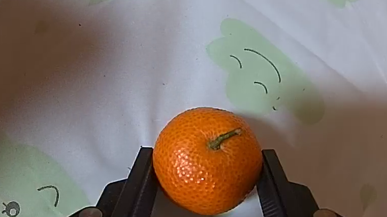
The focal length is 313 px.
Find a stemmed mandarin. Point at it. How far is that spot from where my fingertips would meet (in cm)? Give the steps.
Where the fingertips would meet: pixel (209, 159), depth ≈ 12.9 cm
Stemmed mandarin: pixel (209, 169), depth ≈ 9.6 cm
Ahead = object depth - fingertip depth = 9.6 - 12.9 = -3.3 cm
Right of the fingertips ≈ 0.0 cm
Down from the fingertips ≈ -0.6 cm
Distance = sqrt(ahead^2 + right^2 + down^2) = sqrt((-3.3)^2 + 0.0^2 + (-0.6)^2) = 3.4 cm
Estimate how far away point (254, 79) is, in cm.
15.4
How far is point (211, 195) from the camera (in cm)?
9.6
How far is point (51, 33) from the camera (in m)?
0.140
